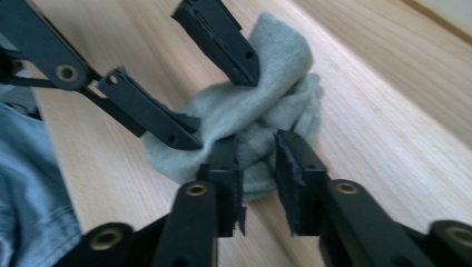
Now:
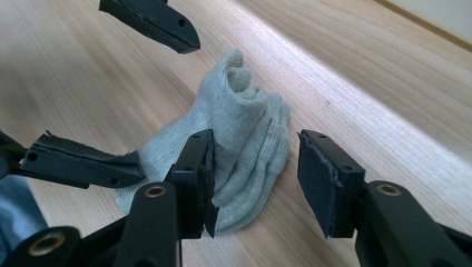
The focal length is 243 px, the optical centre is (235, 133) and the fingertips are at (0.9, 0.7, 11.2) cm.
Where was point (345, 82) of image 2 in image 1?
[395, 91]
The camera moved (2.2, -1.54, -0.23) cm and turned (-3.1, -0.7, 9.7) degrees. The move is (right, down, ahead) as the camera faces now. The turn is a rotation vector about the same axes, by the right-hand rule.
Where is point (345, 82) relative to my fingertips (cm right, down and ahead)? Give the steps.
Match in image 1: (395, 91)
Lens distortion: small
Corrected for the turn = (395, 91) rotated by (3.1, 0.7, -9.7) degrees = (391, 50)
Disparity in x = 391 - 345 = 46 px
Pixels from centre = 391 - 235 = 156 px
Depth = (focal length × move right - pixels from centre × move ahead) / disparity = (243 × 2.2 - 156 × (-0.23)) / 46 = (534.6 - (-35.88)) / 46 = 570.48 / 46 = 12.4 cm
Right of the camera = (x - centre x) × depth / focal length = (345 - 235) × 12.4 / 243 = 5.6 cm
Down from the camera = (y - centre y) × depth / focal length = (82 - 133) × 12.4 / 243 = -2.6 cm
From the fingertips = (right, down, depth) - fingertips = (5.6, -2.6, 12.4) - (0.9, 0.7, 11.2) = (4.7, -3.3, 1.2) cm
Between the fingers? no
